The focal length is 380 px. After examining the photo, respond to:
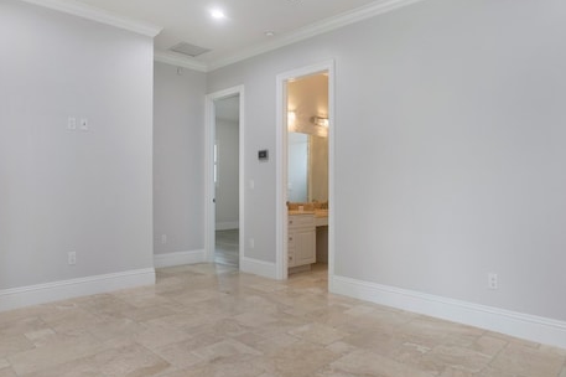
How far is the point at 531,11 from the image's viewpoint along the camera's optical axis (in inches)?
118

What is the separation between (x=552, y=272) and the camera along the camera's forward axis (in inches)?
115

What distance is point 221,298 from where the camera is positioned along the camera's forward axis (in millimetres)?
4056

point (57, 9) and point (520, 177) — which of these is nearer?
point (520, 177)

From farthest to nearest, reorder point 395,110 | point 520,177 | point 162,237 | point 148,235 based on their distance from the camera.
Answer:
point 162,237 → point 148,235 → point 395,110 → point 520,177

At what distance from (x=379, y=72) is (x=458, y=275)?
6.88 ft

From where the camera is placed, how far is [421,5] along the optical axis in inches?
141

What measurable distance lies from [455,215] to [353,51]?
6.60 ft

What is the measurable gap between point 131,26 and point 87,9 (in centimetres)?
50

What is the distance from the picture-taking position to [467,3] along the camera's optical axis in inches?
131

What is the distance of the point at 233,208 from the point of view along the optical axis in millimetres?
10684

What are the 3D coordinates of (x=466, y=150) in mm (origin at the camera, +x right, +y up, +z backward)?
(1593, 331, -3339)

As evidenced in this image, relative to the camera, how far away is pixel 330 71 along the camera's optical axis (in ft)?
14.1

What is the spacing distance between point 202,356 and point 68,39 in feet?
11.4

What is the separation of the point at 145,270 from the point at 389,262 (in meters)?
2.82

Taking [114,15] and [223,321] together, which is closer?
[223,321]

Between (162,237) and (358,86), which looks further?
(162,237)

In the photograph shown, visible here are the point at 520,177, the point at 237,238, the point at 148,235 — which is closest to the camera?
the point at 520,177

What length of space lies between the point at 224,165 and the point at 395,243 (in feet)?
24.1

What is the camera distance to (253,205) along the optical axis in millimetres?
5243

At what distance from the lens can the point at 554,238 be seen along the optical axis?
115 inches

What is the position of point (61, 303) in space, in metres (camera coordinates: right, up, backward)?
(-2.25, -1.16, -3.81)

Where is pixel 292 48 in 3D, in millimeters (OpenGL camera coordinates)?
(119, 1748, -4720)
